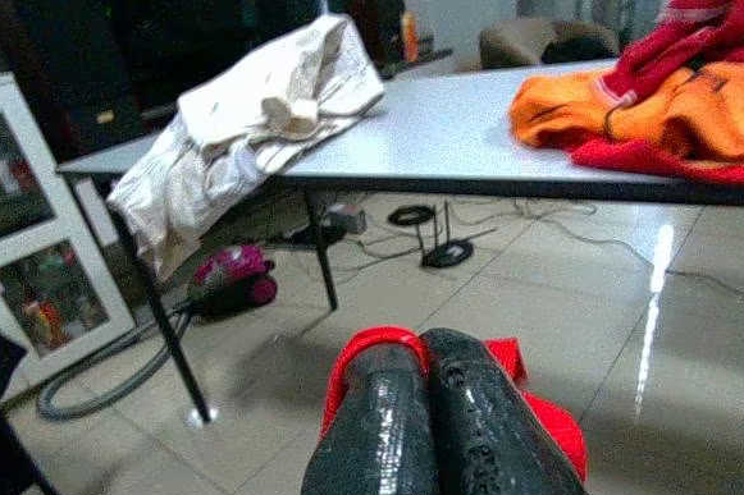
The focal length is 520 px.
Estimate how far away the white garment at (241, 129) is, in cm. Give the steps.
Physical size ≈ 47.4 cm
Opposite edges: (128, 223), (358, 35)
Size in the image = sqrt((358 - 128)^2 + (223 - 35)^2) = 297 px
Distance from the camera = focal length * physical size / size in the image = 520 * 47.4 / 297 = 83.0 cm
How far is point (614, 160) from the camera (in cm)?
45.7
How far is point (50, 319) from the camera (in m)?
1.518
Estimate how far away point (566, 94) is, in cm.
56.6
